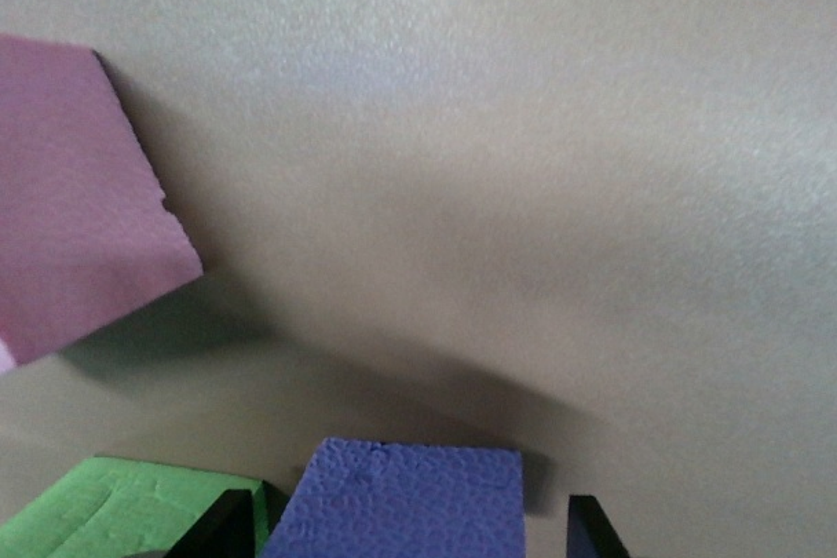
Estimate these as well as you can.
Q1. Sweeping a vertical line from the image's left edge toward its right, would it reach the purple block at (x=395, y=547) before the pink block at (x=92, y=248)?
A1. no

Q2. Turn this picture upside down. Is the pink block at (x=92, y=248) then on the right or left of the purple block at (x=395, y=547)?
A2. right

